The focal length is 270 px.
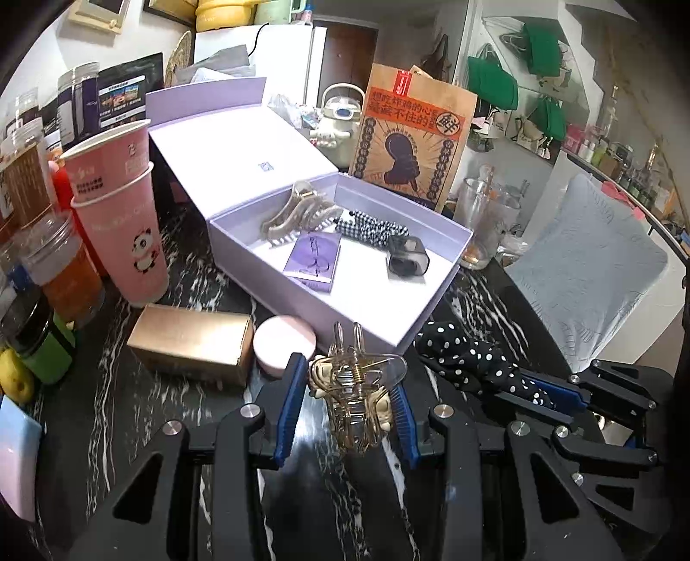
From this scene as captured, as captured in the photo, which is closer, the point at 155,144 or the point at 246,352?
the point at 246,352

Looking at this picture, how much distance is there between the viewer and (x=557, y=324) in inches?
23.37

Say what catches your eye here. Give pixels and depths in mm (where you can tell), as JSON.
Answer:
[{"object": "dark grey case", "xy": [408, 259], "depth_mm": 284}, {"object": "gold wire hair clip", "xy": [356, 389]}, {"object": "small purple box", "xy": [313, 261], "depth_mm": 277}, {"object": "checked scrunchie", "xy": [371, 227], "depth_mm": 346}, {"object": "open lilac box", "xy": [328, 302]}, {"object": "pink round compact", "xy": [285, 345], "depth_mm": 198}]

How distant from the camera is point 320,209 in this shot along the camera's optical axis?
34.9 cm

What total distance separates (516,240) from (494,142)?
99.3 cm

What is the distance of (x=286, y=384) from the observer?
0.09 m

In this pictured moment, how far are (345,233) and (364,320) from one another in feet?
0.46

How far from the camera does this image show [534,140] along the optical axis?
1.60 metres

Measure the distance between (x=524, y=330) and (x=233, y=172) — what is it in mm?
410

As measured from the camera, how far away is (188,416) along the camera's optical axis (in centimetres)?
16.1

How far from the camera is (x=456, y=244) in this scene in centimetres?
32.2

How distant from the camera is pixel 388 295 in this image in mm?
280

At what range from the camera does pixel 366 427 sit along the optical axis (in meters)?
0.11

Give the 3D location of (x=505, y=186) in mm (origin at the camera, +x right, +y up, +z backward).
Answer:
(1361, 889, -1802)

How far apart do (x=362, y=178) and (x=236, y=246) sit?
0.768 ft

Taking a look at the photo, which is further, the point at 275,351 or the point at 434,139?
the point at 434,139

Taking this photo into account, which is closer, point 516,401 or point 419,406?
point 419,406

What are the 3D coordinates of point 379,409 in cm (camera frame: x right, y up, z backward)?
(1.5, -5.1, -10.8)
